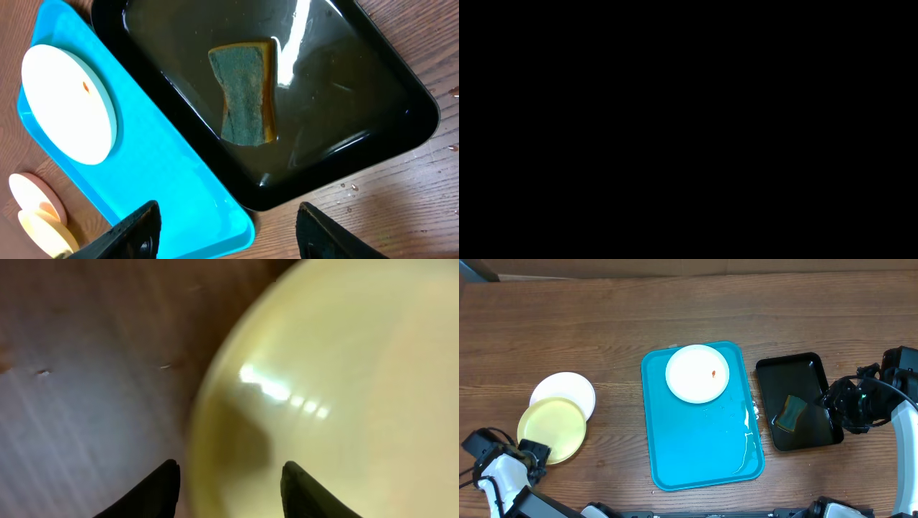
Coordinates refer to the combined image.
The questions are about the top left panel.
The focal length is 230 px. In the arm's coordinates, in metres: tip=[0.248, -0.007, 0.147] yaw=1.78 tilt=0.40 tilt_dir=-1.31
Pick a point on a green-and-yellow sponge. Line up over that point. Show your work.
Green-and-yellow sponge: pixel (245, 91)
Spot straight below the gripper: (290, 102)
Gap right in the image: about -0.039 m
Gap up in the image: about 0.011 m
Image right, in the arm's axes = (cos(yaw), sin(yaw)) = (cos(1.78), sin(1.78)) = (-0.208, 0.978)
Image up, in the arm's axes = (-sin(yaw), cos(yaw)) = (-0.978, -0.208)
Move = gap right * image right + gap up * image up = -0.039 * (-0.208, 0.978) + 0.011 * (-0.978, -0.208) = (-0.003, -0.040) m
New position = tip + move = (0.248, -0.007) + (-0.003, -0.040) = (0.245, -0.047) m
Length of the move = sqrt((-0.003)^2 + (-0.040)^2) = 0.040 m
Lined up before the move (within 0.02 m)? 0.040 >= 0.02, so no
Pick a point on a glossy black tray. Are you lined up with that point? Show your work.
Glossy black tray: pixel (373, 85)
Spot straight below the gripper: (290, 102)
Gap right in the image: about 0.064 m
Gap up in the image: about 0.022 m
Image right, in the arm's axes = (cos(yaw), sin(yaw)) = (cos(1.78), sin(1.78)) = (-0.208, 0.978)
Image up, in the arm's axes = (-sin(yaw), cos(yaw)) = (-0.978, -0.208)
Move = gap right * image right + gap up * image up = 0.064 * (-0.208, 0.978) + 0.022 * (-0.978, -0.208) = (-0.035, 0.058) m
New position = tip + move = (0.248, -0.007) + (-0.035, 0.058) = (0.213, 0.051) m
Length of the move = sqrt((-0.035)^2 + 0.058^2) = 0.068 m
Lined up (within 0.02 m)? 0.068 >= 0.02, so no
